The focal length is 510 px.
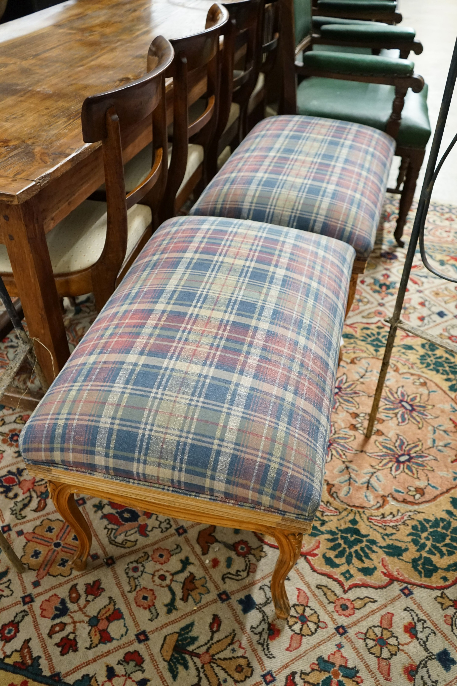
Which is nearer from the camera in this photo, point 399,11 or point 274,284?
point 274,284

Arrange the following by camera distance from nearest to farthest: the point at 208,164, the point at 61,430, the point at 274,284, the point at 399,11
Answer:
the point at 61,430 < the point at 274,284 < the point at 208,164 < the point at 399,11

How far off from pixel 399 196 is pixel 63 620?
2.12m

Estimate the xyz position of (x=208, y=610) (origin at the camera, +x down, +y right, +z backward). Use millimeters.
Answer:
(530, -39, -1019)

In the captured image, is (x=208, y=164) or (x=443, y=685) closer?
(x=443, y=685)

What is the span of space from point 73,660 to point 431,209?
2.11 metres

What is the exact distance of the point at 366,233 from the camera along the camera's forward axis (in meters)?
1.28

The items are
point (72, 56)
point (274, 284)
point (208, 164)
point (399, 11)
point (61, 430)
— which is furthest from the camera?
point (399, 11)

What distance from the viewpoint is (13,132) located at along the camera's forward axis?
1036mm

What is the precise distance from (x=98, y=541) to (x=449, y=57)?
4.52m

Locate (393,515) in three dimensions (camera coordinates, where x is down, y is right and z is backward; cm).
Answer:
(40, 38, -119)

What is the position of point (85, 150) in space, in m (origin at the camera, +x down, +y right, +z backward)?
(-0.37, -0.28, -1.00)

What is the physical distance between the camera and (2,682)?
0.92 m

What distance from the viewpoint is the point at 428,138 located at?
1705 mm

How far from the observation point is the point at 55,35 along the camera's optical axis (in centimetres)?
161

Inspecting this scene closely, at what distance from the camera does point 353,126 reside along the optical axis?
159 cm

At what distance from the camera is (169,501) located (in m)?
0.82

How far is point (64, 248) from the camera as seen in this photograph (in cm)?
119

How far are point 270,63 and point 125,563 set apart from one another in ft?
6.64

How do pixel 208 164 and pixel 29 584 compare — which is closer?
pixel 29 584

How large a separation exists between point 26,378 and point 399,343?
113cm

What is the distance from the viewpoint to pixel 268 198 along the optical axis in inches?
51.4

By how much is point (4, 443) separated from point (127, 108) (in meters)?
0.88
